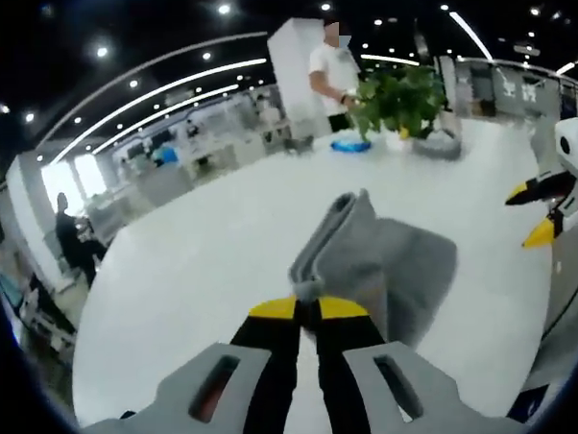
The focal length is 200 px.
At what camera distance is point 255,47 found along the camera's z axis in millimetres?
3342

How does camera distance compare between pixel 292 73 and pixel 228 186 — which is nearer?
pixel 228 186

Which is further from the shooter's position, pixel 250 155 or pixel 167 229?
pixel 250 155

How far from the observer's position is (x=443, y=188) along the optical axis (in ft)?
1.261

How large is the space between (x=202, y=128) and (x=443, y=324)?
597.0 centimetres

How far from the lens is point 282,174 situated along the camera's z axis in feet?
2.467

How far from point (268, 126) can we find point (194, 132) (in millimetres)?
3178

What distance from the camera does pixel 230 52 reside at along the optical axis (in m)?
3.163

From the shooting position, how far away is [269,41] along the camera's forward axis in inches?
115.76

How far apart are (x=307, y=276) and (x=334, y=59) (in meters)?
1.750

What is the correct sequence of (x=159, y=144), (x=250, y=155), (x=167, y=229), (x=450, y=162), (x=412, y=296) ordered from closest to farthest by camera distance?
1. (x=412, y=296)
2. (x=450, y=162)
3. (x=167, y=229)
4. (x=250, y=155)
5. (x=159, y=144)

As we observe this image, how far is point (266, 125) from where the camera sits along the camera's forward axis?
2925mm

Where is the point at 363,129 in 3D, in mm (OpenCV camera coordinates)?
(256, -306, 631)

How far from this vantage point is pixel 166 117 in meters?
4.446

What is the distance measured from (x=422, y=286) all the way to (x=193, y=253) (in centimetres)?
46.5

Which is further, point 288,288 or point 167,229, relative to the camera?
point 167,229

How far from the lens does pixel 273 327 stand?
79mm

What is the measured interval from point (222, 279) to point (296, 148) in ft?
2.418

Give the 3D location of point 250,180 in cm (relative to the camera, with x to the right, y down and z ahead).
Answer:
(-15.6, -14.2, 79.6)

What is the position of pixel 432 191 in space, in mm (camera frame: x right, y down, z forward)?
(335, -58, 391)

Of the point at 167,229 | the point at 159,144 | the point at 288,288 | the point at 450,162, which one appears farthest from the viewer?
the point at 159,144

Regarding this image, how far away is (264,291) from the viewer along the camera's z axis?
300mm

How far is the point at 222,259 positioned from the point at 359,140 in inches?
28.25
